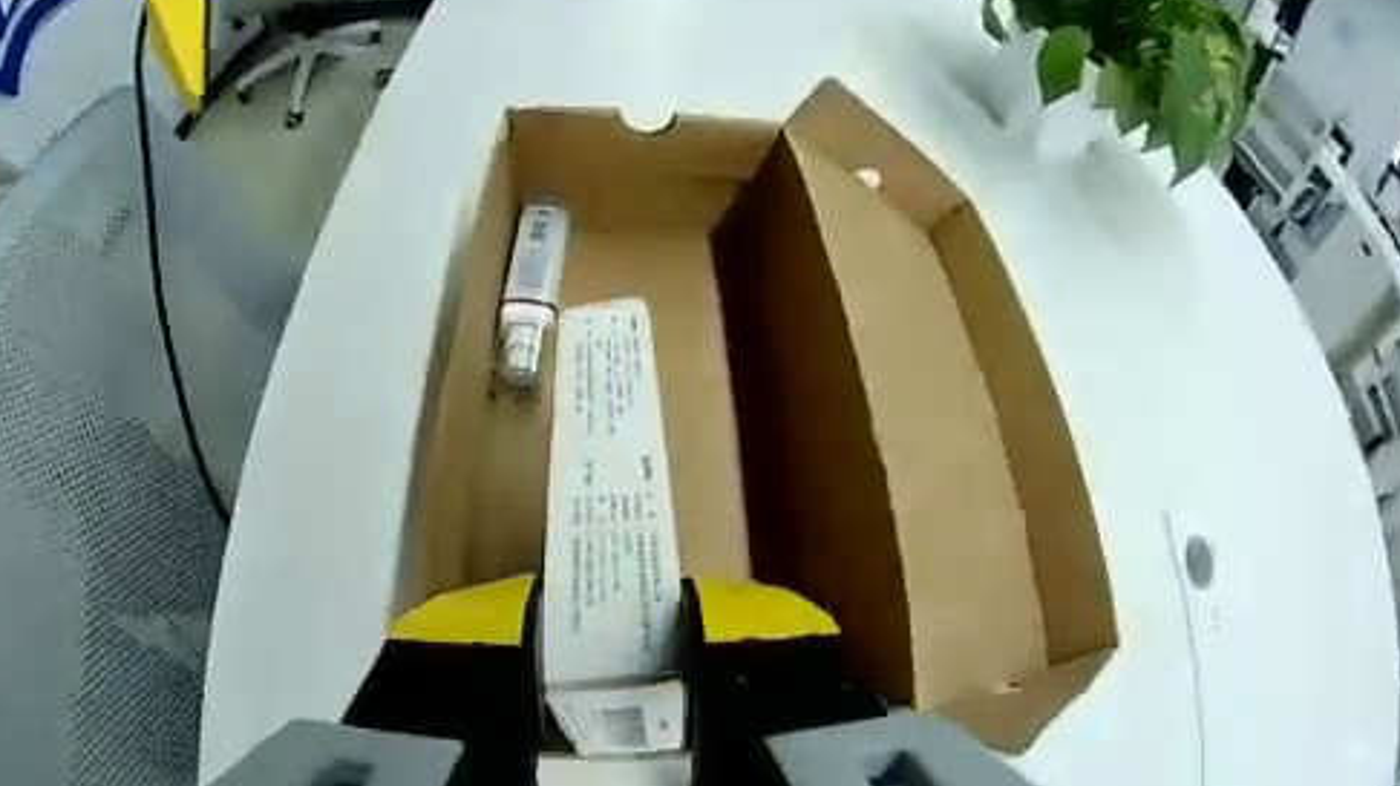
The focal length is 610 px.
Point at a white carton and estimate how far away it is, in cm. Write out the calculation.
Location: (615, 557)
Endpoints: (549, 530), (676, 524)
Span in pixels = sqrt((676 - 549)^2 + (530 - 524)^2) = 127 px
Actual span ≈ 2.6 cm
Distance from the camera = focal length * actual span / span in pixels = 610 * 2.6 / 127 = 12.5 cm
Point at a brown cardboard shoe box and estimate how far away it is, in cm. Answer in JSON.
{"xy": [871, 439], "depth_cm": 20.4}
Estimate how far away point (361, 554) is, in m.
0.247
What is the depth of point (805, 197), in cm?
28.5
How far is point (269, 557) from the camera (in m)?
0.240
